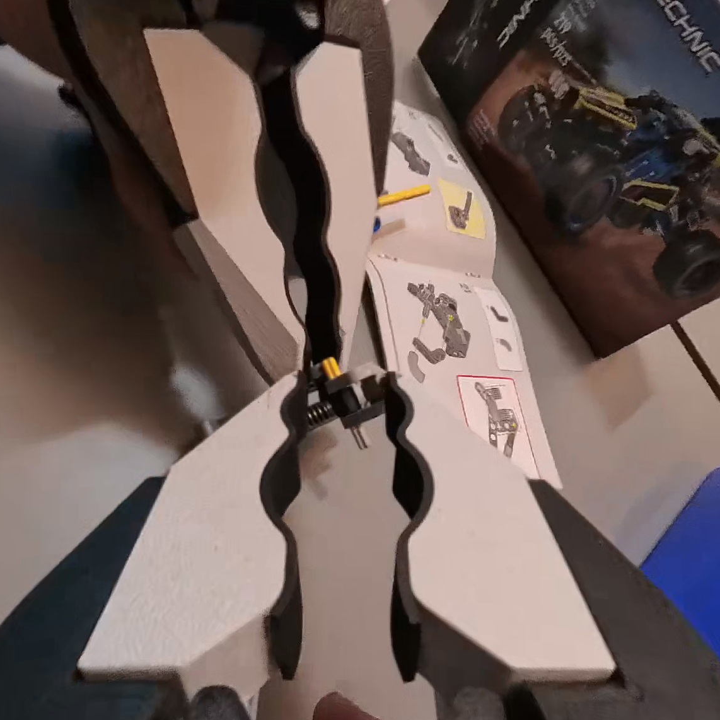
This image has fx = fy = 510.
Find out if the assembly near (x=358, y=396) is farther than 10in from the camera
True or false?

False.

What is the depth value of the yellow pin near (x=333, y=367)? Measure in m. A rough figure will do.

0.16m.

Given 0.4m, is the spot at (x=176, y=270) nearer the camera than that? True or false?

True.

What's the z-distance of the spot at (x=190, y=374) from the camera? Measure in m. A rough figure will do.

0.19m.

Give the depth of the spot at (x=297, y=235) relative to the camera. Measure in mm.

162mm.

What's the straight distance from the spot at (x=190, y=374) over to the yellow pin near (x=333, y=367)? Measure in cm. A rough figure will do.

6cm.

